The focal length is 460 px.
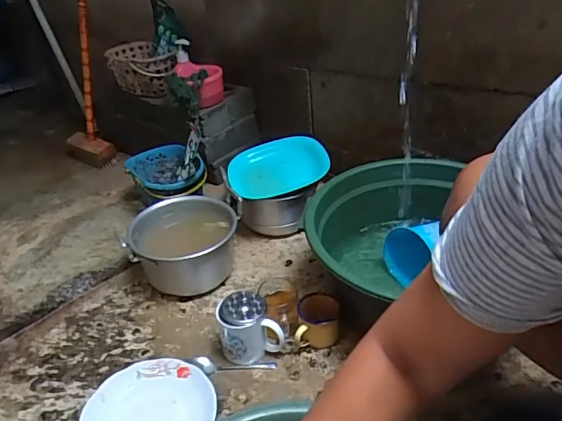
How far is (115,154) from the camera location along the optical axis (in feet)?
4.615

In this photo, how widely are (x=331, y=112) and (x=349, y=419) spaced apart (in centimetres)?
81.3

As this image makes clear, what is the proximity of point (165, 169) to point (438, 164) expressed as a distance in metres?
0.667

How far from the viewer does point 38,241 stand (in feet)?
3.554

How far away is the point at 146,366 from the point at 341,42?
73.1 cm

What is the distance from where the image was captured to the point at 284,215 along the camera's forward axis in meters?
1.020

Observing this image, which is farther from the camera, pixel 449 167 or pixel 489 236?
pixel 449 167

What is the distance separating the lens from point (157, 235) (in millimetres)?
947

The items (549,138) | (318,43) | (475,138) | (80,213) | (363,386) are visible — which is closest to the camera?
(549,138)

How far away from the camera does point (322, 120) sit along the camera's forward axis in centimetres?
110.8

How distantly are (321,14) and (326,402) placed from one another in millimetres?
814

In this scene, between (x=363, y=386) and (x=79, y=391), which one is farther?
(x=79, y=391)

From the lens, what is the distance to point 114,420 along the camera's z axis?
679 mm

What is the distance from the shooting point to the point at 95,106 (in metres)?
1.378

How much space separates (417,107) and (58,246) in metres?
0.856

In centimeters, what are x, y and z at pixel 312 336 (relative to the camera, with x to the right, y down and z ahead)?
(5.4, 21.6, 78.7)

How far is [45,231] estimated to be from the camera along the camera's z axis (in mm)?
1108

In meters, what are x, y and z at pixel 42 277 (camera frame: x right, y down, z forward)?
(-0.498, 0.140, 0.960)

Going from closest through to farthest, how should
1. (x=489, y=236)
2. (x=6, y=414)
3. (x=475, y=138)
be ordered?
(x=489, y=236) → (x=6, y=414) → (x=475, y=138)

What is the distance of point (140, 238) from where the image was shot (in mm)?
935

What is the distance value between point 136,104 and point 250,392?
0.909m

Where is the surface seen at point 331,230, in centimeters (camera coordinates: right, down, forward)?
(10.3, 4.1, 93.2)

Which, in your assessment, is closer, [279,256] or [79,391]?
[79,391]
